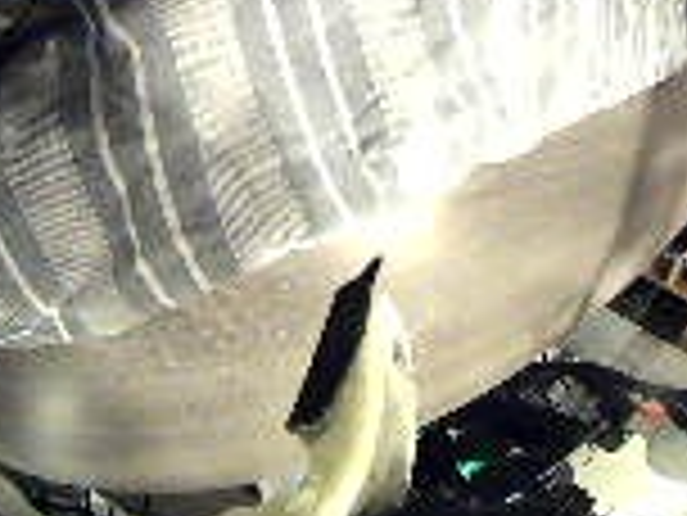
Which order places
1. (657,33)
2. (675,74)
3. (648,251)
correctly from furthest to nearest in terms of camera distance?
(648,251) → (675,74) → (657,33)

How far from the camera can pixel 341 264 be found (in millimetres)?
176

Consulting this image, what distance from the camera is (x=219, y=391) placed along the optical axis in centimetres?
20.2

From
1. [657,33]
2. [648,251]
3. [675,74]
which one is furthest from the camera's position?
[648,251]

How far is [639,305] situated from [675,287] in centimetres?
48.7

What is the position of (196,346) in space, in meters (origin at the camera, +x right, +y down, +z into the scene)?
(-0.074, 0.048, 0.178)

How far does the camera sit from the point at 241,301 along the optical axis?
0.17 metres

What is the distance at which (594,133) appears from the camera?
0.19m

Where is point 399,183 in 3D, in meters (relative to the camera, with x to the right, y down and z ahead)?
(0.019, -0.025, 0.114)

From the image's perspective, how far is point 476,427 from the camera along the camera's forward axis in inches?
20.29

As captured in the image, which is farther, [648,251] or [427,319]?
[648,251]

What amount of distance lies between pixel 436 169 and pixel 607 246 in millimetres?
282

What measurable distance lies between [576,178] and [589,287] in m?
0.16

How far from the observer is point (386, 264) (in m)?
0.19

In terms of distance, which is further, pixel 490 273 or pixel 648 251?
pixel 648 251

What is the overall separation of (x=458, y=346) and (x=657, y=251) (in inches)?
14.66

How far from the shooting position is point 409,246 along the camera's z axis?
18.5 centimetres

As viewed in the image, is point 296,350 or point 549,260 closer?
point 296,350

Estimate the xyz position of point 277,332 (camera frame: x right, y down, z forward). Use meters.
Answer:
(-0.034, 0.039, 0.189)

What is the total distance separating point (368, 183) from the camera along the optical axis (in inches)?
4.40

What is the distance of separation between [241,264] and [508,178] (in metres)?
0.15

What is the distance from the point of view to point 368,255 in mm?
179
